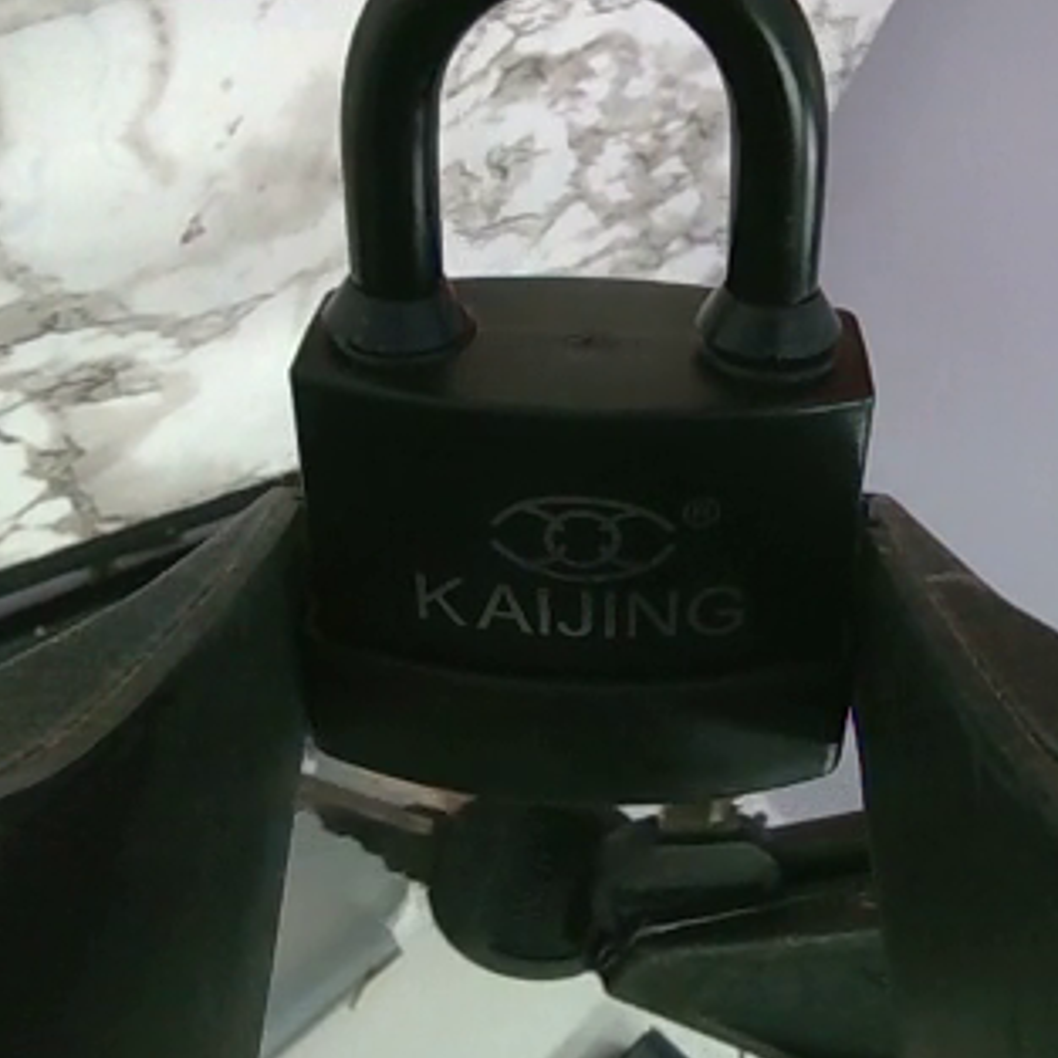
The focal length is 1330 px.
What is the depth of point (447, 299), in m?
0.121
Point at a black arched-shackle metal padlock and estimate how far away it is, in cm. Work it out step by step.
Position in the image: (586, 481)
Opposite edges: (305, 339), (860, 339)
Apparent size = 860 − 305 = 555 px
True size ≈ 5.0 cm
Distance from the camera = focal length × true size ÷ apparent size = 1330 × 5.0 ÷ 555 = 12.0 cm
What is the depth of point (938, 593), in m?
0.106
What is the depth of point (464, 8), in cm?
11.0
